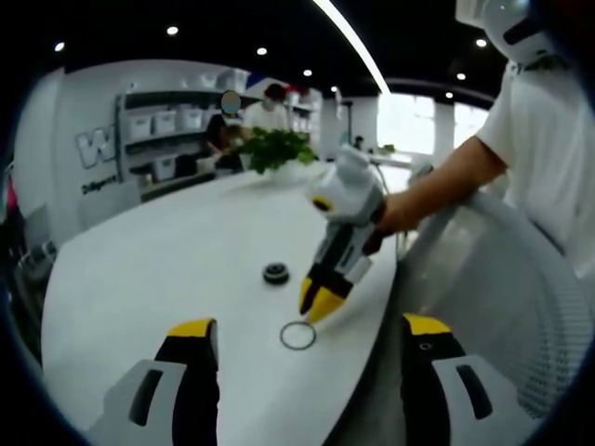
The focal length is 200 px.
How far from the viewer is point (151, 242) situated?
1.429 ft

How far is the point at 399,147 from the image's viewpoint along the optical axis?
439.5 centimetres

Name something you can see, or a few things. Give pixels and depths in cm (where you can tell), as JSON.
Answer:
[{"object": "wheel", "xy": [276, 273], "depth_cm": 30.8}, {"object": "ring", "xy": [284, 335]}]

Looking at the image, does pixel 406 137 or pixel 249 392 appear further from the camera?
pixel 406 137

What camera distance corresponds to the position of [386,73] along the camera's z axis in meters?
3.179

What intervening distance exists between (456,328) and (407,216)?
158 mm

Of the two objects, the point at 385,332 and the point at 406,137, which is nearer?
the point at 385,332

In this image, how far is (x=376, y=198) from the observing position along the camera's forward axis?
20.9 cm

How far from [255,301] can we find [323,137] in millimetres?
5487

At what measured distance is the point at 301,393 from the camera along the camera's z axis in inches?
5.87

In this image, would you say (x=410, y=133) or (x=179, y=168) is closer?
(x=179, y=168)

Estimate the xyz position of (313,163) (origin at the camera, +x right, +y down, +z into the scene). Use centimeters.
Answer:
(8.9, -59.7, 176.4)

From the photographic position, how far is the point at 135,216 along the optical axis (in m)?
0.634

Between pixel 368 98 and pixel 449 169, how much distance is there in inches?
219.07

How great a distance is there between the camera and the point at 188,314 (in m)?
0.236

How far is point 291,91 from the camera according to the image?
3396mm

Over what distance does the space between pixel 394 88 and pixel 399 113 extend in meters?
0.749

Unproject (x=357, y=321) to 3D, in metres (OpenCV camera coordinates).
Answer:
(0.071, 0.124, 0.236)
